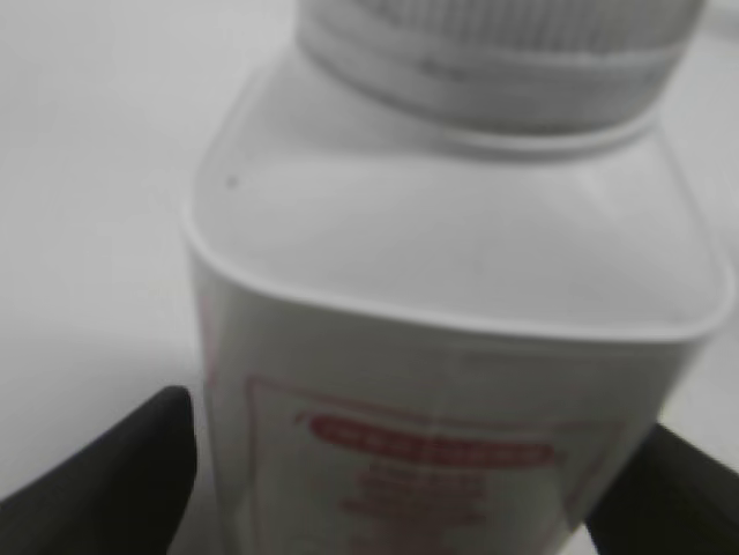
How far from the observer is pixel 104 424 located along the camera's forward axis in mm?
129

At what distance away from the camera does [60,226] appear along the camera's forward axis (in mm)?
174

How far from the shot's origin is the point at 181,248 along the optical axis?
0.575 ft

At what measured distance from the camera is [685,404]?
6.25 inches

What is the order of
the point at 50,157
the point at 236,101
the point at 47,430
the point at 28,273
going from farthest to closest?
the point at 236,101, the point at 50,157, the point at 28,273, the point at 47,430

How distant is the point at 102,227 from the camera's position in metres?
0.176

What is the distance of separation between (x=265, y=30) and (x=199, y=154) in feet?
0.414

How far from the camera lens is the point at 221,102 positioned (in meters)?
0.244

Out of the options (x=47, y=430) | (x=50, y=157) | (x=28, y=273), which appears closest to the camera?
(x=47, y=430)

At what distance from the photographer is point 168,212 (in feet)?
0.611

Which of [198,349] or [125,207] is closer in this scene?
[198,349]

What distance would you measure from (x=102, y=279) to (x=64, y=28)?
174 mm

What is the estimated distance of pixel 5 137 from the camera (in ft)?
0.664

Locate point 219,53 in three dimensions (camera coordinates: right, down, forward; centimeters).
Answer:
(-7.3, -9.9, 27.8)

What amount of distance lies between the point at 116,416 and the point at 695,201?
240 millimetres

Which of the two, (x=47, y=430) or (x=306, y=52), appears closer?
(x=47, y=430)

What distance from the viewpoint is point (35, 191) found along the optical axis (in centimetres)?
18.3

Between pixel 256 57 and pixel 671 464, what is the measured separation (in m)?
0.256

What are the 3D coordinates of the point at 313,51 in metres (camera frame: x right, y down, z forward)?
(-0.031, -0.113, 0.312)

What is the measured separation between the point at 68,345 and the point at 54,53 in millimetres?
169

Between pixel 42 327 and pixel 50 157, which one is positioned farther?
pixel 50 157

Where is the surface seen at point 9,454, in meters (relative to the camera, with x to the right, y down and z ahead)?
(-0.076, 0.041, 0.121)

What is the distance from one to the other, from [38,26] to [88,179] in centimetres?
12.9
